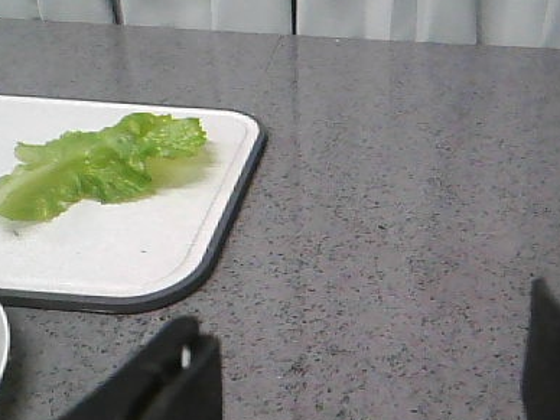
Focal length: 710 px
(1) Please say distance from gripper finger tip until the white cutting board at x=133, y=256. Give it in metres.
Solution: 0.342 m.
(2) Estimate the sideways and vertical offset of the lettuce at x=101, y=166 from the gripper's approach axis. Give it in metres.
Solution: Left: 0.179 m and down: 0.099 m.
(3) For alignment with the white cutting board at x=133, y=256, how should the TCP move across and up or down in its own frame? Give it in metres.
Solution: Left: 0.139 m and down: 0.129 m.
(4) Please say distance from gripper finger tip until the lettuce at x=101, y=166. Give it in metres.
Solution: 0.412 m.
